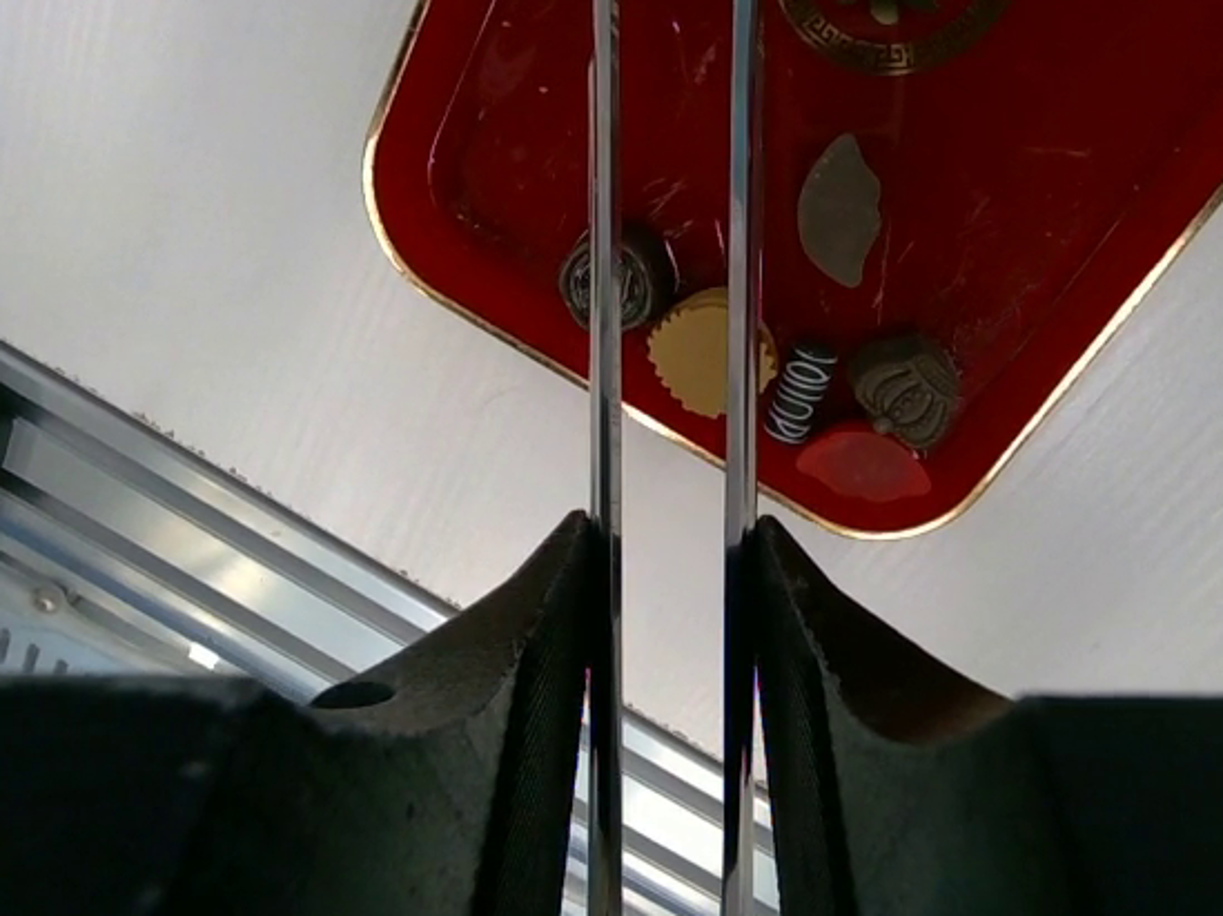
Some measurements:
[request] Where should a text box go to avoid covering the chocolate @ (905, 375), left or right?
[reply] left
[request] Would the centre of the photo get closer to the red tray @ (1110, 52) if the red tray @ (1110, 52) were nudged slightly leftward?
[reply] yes
